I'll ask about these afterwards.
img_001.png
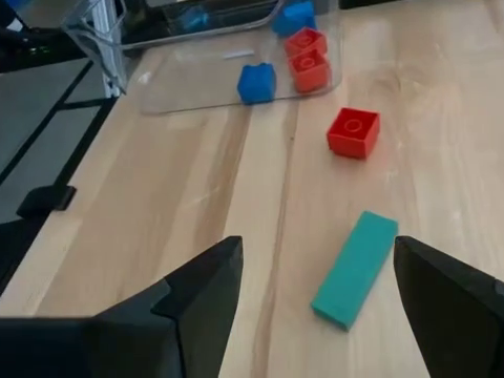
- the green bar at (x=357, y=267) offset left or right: 3 centimetres right
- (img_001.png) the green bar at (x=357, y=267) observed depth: 20 centimetres
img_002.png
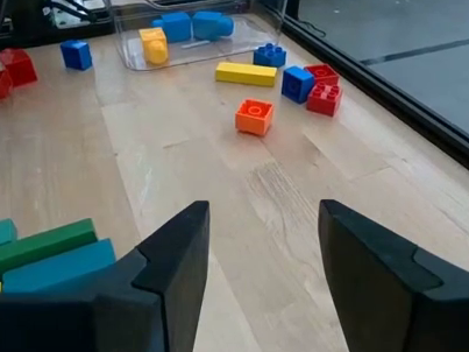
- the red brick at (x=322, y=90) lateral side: Right
